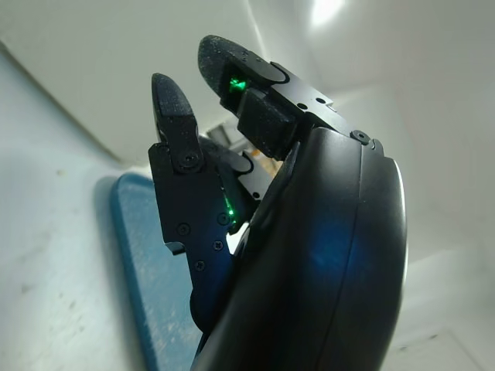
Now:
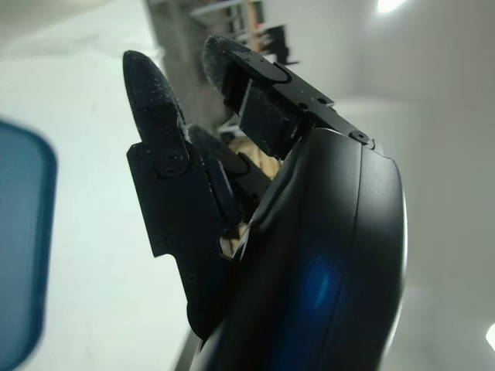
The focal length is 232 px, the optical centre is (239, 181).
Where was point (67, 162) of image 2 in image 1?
hidden
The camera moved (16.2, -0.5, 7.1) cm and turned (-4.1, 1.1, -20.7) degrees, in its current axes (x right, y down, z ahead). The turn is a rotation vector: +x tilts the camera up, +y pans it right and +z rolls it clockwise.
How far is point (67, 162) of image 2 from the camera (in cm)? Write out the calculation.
In image 1: hidden, so can't triangulate
Estimated depth ≈ 28.5 cm
